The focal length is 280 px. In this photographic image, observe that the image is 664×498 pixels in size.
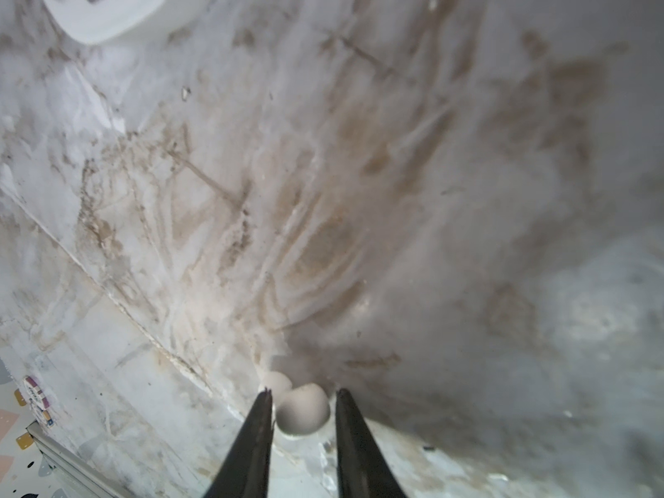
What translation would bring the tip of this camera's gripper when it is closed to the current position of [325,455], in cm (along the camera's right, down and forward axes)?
(0.6, 2.8, 1.9)

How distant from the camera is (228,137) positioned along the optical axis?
0.262 ft

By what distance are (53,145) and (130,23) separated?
9.6cm

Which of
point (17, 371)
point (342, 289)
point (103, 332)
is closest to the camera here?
point (342, 289)

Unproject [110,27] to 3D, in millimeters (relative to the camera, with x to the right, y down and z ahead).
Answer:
(-54, -50, 62)

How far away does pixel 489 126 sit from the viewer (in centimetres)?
5.8

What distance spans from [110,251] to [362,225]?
12.6cm

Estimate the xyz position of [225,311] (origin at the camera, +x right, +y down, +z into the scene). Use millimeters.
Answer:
(-42, 23, 107)

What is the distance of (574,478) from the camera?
77 mm

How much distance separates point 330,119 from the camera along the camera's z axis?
0.223ft

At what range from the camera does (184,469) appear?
0.177m

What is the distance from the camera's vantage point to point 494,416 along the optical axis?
7.9cm

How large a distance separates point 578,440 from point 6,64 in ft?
0.774

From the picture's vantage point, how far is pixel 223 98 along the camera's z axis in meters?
0.076

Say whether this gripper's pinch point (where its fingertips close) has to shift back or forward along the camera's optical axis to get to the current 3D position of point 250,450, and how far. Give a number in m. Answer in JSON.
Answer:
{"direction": "back", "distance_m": 0.028}

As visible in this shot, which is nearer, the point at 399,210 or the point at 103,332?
the point at 399,210

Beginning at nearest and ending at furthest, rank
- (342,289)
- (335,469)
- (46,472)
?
1. (342,289)
2. (335,469)
3. (46,472)

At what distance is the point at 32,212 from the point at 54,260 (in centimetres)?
2.8

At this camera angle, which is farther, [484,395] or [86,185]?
[86,185]

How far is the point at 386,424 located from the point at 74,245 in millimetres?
172

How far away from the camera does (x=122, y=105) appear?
91 millimetres

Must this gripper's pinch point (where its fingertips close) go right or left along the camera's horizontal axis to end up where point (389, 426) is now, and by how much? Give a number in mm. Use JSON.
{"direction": "right", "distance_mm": 28}

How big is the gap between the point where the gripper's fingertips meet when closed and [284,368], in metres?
0.016

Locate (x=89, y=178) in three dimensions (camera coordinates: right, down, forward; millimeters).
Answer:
(-107, -29, 112)

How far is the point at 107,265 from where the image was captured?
0.130 metres

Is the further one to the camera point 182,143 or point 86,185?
point 86,185

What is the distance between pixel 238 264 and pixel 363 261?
1.79 inches
